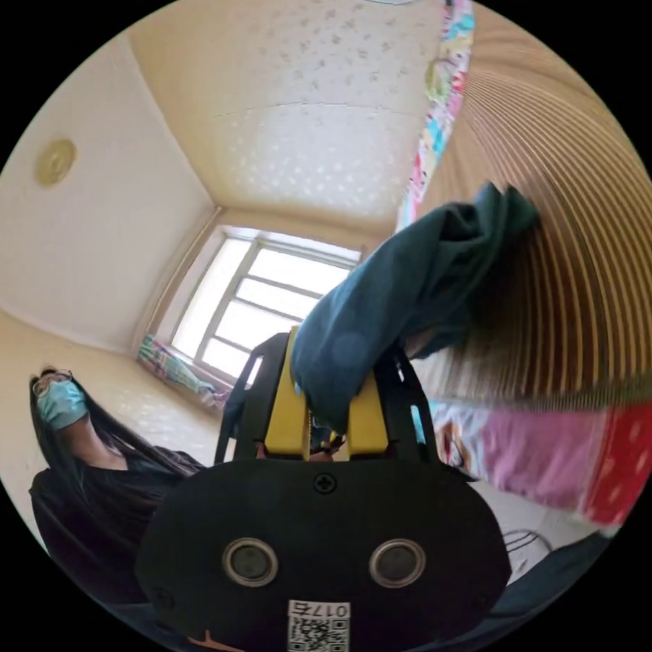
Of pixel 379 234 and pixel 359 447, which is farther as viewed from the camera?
pixel 379 234

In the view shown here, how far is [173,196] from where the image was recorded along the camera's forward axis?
1.765m

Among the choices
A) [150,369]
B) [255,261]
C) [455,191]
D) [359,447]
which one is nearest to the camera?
[359,447]

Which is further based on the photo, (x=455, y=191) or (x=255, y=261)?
(x=255, y=261)

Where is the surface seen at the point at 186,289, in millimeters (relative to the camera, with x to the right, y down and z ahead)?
(-1824, -484, 2260)

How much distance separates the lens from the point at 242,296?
7.346ft

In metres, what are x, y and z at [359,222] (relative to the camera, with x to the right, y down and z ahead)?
(0.358, -1.093, 1.980)

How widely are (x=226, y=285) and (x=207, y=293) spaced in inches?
11.26

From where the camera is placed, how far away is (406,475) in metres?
0.044

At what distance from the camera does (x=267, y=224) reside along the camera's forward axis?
2.252 metres

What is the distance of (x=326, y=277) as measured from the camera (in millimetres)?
2228

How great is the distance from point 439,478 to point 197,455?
4.903ft

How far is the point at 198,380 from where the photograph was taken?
1704 millimetres

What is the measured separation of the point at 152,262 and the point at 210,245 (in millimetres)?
822

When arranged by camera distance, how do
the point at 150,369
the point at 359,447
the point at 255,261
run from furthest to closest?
1. the point at 255,261
2. the point at 150,369
3. the point at 359,447

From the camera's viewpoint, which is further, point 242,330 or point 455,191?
point 242,330

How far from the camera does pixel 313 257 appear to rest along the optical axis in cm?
228.9

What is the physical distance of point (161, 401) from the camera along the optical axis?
4.542 ft

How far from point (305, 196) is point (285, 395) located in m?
2.288

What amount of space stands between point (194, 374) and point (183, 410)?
457mm

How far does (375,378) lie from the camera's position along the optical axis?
0.082 meters

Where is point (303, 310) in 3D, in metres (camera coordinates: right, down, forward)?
(-0.233, -0.164, 2.108)

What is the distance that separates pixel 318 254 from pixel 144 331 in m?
2.298
